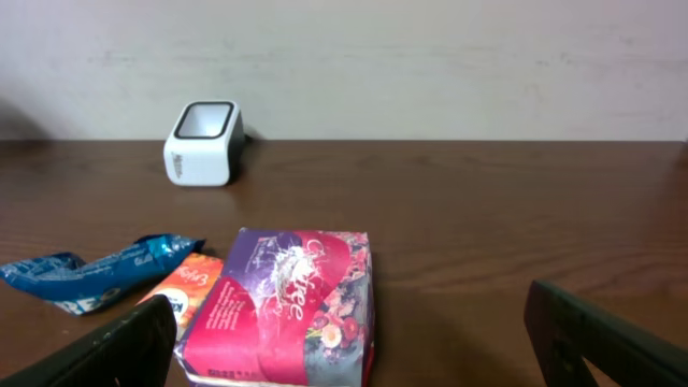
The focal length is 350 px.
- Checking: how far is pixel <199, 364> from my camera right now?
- Seen from the camera, pixel <199, 364> lies at a depth of 8.3 inches.
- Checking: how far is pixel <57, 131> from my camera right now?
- Seen from the camera, pixel <57, 131> lies at a depth of 24.7 inches.
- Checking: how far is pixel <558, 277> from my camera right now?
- Seen from the camera, pixel <558, 277> lies at a depth of 12.9 inches.
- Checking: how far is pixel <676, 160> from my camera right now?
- Seen from the camera, pixel <676, 160> lies at a depth of 20.5 inches.
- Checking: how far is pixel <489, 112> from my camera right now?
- Seen from the camera, pixel <489, 112> lies at a depth of 21.8 inches.
